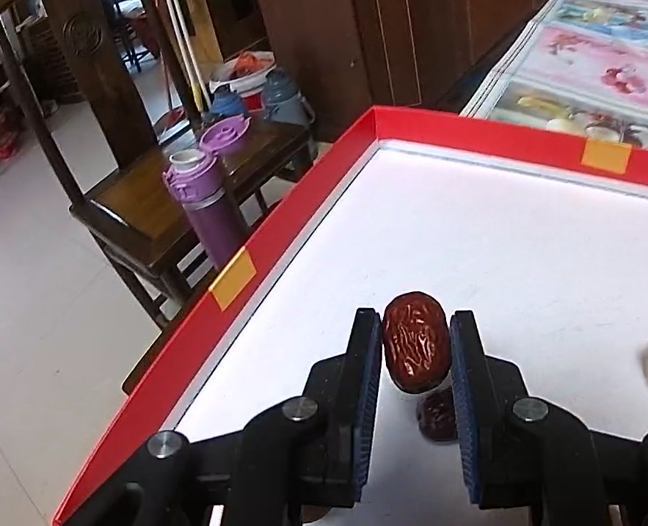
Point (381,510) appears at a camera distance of 13.1cm.
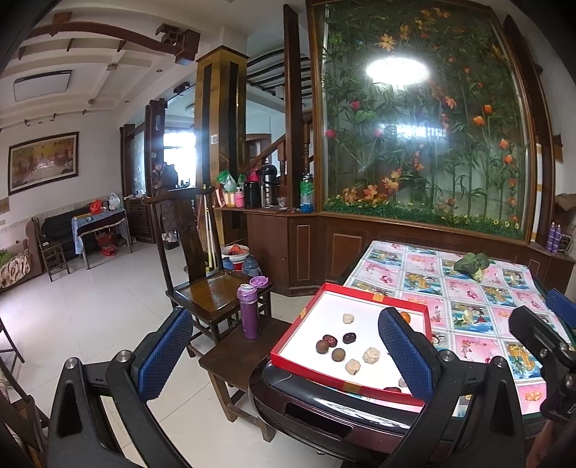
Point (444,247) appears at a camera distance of 129.4cm.
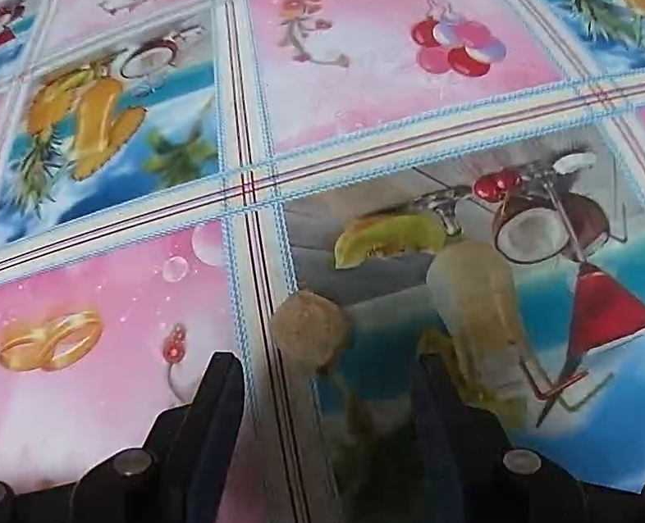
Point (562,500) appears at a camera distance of 6.8cm.
